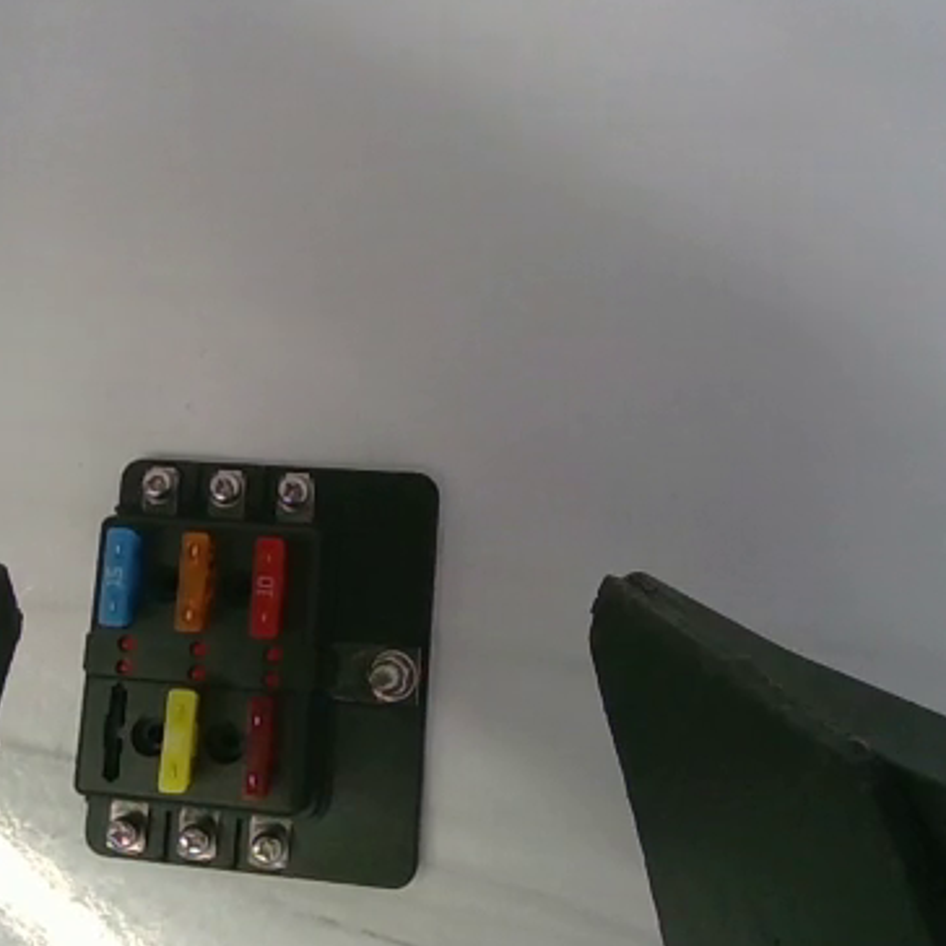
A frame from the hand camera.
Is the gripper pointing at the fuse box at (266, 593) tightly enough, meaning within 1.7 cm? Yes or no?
no
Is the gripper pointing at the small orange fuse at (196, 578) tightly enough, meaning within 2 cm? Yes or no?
no
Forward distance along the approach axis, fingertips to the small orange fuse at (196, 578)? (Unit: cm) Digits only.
2.8
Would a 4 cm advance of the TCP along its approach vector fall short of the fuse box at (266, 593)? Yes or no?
no
